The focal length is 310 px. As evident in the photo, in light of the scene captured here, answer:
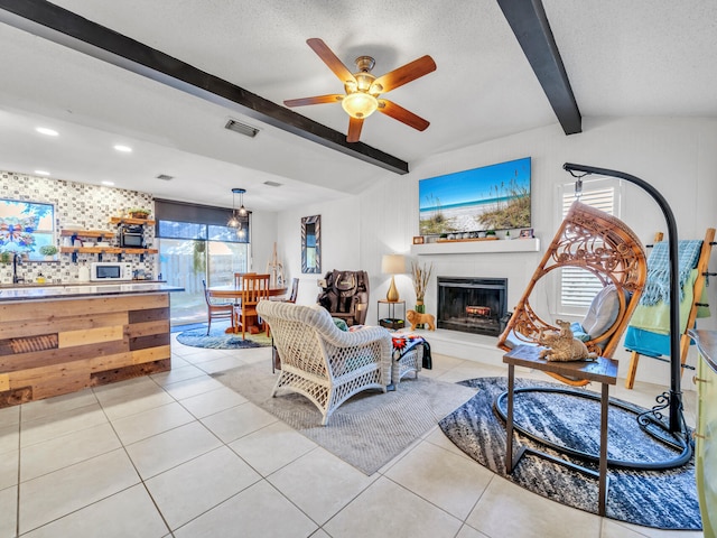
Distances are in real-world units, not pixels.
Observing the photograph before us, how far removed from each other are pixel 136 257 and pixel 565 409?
22.5ft

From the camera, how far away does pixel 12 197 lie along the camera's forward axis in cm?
471

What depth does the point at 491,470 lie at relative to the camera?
1.92 m

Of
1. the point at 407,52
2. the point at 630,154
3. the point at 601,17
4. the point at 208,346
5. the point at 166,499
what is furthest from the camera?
the point at 208,346

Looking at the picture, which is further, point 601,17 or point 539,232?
point 539,232

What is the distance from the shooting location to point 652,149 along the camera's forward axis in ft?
10.8

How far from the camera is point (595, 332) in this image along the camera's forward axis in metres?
2.37

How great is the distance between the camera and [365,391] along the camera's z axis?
309 cm

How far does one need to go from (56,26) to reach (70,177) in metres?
3.90

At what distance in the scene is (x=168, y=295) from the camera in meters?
3.67

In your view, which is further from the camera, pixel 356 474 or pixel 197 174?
pixel 197 174

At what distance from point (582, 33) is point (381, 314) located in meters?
4.47

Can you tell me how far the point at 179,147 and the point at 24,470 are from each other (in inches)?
129

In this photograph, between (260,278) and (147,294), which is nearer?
(147,294)

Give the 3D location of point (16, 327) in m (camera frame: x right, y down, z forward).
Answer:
(-3.02, 0.52, 2.76)

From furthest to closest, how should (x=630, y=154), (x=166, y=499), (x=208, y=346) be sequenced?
(x=208, y=346) → (x=630, y=154) → (x=166, y=499)

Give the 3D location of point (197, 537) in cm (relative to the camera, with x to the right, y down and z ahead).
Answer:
(-74, 124, 144)

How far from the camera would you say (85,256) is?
211 inches

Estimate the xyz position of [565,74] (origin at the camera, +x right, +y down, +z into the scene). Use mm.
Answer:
(1810, -1702, 2736)

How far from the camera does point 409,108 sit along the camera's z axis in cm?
346

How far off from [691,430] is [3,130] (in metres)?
6.94

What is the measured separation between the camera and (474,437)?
226 centimetres

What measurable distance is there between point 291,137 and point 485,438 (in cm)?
384
